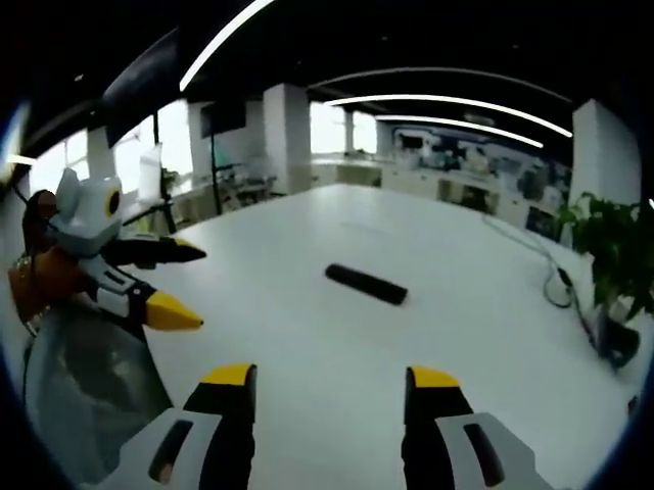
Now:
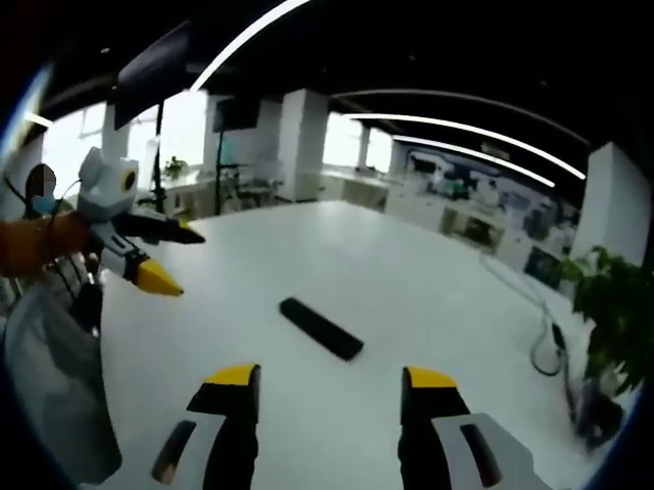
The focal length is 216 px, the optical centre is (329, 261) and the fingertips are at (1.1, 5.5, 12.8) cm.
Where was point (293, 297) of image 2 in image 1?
[335, 264]
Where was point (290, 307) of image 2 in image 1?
[335, 272]
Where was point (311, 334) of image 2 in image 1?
[360, 288]
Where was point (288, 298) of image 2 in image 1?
[331, 265]
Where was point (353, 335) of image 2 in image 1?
[394, 286]
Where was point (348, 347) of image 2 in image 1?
[394, 294]
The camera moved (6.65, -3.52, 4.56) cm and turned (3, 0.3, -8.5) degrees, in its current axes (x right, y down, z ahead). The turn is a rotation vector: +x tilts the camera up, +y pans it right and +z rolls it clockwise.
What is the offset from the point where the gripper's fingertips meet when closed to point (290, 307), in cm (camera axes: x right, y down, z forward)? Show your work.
Match in image 1: (335, 272)
Lens distortion: small
Without the rotation = (335, 272) rotated by (-3, -0.3, 8.5) degrees = (331, 284)
Shift in x = 331 - 290 = 41 px
Pixels from centre = 331 - 329 = 2 px
Depth = (focal length × move right - pixels from centre × move ahead) / shift = (216 × 6.65 - 2 × 4.56) / 41 = (1436.4 - 9.12) / 41 = 1427.28 / 41 = 34.8 cm
Right of the camera ≈ -6.4 cm
Down from the camera ≈ 7.7 cm
Offset = (right, down, depth) - fingertips = (-6.4, 7.7, 34.8) - (1.1, 5.5, 12.8) = (-7.5, 2.2, 22.0) cm
Is that point where the fingertips would close? no
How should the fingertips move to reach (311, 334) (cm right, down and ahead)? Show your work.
Match in image 1: (360, 288)
Lens distortion: small
Without the rotation = (360, 288) rotated by (-3, -0.3, 8.5) degrees = (354, 304)
Shift in x = 354 - 311 = 43 px
Pixels from centre = 354 - 329 = 25 px
Depth = (focal length × move right - pixels from centre × move ahead) / shift = (216 × 6.65 - 25 × 4.56) / 43 = (1436.4 - 114) / 43 = 1322.4 / 43 = 30.8 cm
Right of the camera ≈ -2.7 cm
Down from the camera ≈ 10.9 cm
Offset = (right, down, depth) - fingertips = (-2.7, 10.9, 30.8) - (1.1, 5.5, 12.8) = (-3.8, 5.4, 18.0) cm
Is that point where the fingertips would close? no
